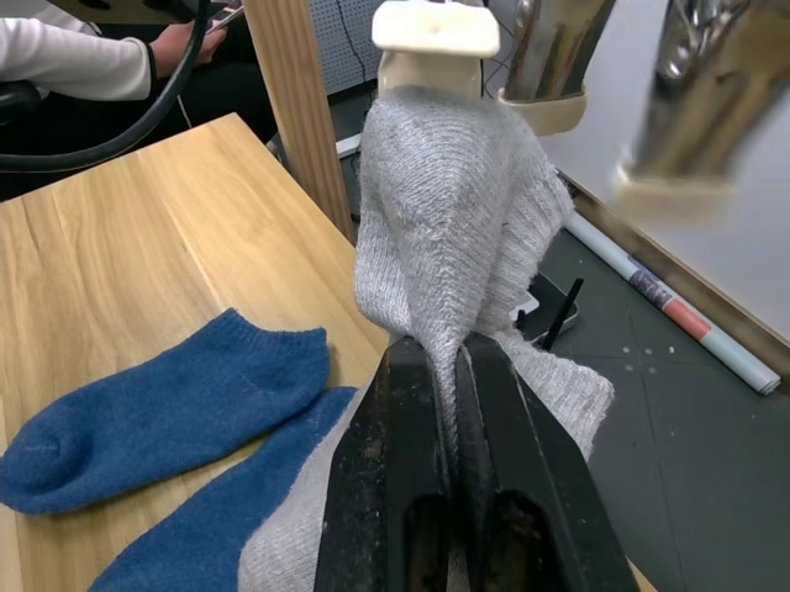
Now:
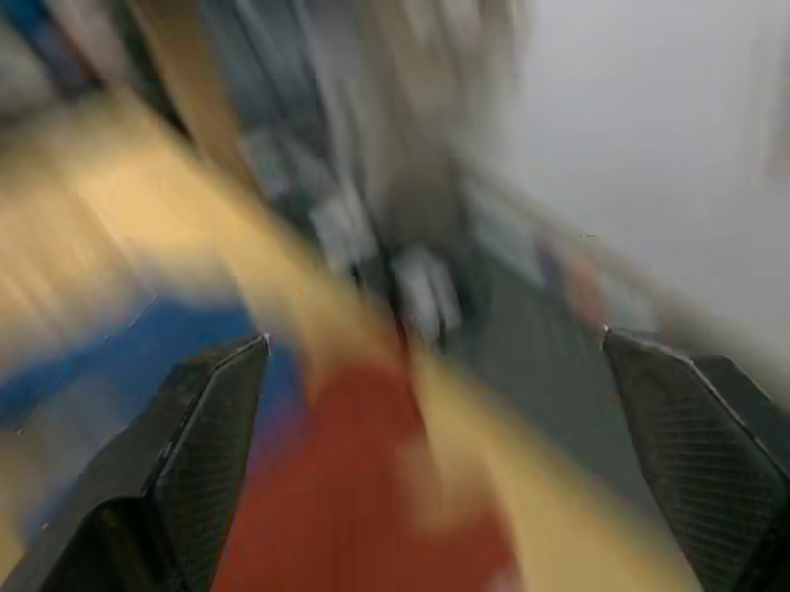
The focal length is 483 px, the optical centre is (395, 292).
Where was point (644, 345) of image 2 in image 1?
on the gripper
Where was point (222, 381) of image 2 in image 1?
on the gripper
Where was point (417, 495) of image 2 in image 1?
out of view
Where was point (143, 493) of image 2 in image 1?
on the gripper
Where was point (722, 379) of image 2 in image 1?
on the gripper
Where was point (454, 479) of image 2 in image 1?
out of view
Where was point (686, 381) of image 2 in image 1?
on the gripper
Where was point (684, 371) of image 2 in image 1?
on the gripper
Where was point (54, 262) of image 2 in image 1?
[139, 305]
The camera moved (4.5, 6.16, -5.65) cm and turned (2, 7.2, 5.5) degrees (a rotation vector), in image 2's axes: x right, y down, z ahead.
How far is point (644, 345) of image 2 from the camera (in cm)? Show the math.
In image 1: it moves with the camera, so can't triangulate
Estimated depth ≈ 8.9 cm
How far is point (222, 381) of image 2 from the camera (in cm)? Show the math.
In image 1: it moves with the camera, so can't triangulate
Estimated depth ≈ 7.9 cm
